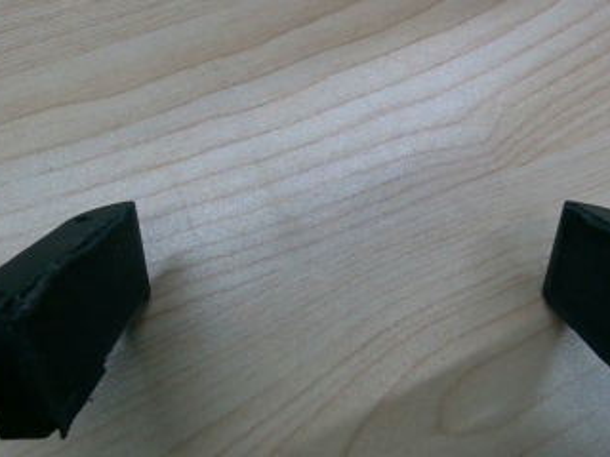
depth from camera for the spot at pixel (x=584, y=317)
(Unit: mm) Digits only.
78
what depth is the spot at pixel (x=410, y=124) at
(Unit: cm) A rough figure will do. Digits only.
12
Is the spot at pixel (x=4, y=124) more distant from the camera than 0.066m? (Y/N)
Y
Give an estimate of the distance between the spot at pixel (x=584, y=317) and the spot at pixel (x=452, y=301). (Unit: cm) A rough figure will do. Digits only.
3
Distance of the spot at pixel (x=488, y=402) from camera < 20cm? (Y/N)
Y
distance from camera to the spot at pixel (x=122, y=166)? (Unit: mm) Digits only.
115
